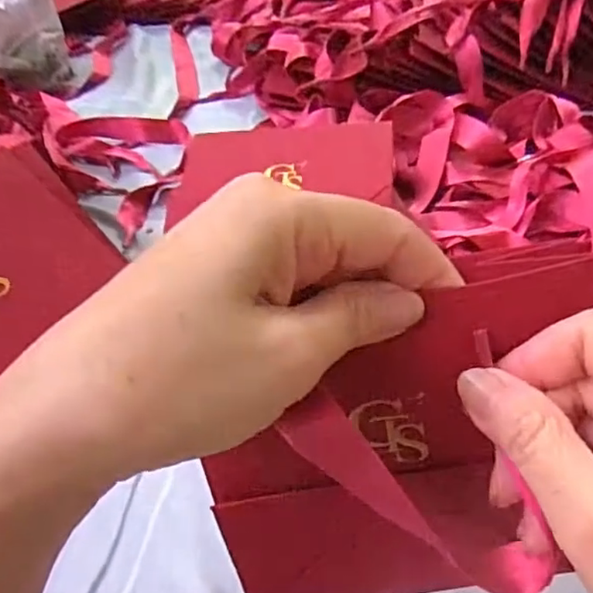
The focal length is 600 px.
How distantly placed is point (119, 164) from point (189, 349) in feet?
1.454

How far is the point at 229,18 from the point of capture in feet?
2.239

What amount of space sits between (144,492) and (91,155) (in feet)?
1.140

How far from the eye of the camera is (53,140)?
0.555 meters

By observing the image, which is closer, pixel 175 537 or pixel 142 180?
pixel 175 537

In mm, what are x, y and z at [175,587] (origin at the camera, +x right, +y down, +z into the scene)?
(-55, 131, 256)

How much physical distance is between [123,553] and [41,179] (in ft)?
0.776

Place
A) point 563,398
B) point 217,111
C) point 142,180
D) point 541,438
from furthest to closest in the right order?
point 217,111 > point 142,180 > point 563,398 > point 541,438

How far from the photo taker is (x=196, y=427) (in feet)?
0.417

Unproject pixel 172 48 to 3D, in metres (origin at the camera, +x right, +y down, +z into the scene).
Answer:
(-0.136, -0.267, 0.703)

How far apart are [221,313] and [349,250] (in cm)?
4.2

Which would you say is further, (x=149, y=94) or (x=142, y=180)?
(x=149, y=94)

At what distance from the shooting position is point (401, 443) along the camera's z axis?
0.204 metres

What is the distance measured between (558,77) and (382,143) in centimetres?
19.4

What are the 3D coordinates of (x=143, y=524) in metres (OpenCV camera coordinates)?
(-0.074, 0.111, 0.279)

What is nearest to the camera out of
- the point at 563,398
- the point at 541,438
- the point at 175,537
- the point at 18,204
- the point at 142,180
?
the point at 541,438

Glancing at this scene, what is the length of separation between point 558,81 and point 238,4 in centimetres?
35.5

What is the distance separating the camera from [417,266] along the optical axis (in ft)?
0.568

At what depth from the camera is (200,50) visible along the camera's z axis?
2.279 feet

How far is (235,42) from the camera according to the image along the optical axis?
654 millimetres

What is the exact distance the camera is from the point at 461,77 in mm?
488

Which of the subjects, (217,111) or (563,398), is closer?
(563,398)

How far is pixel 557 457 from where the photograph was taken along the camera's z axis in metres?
0.148
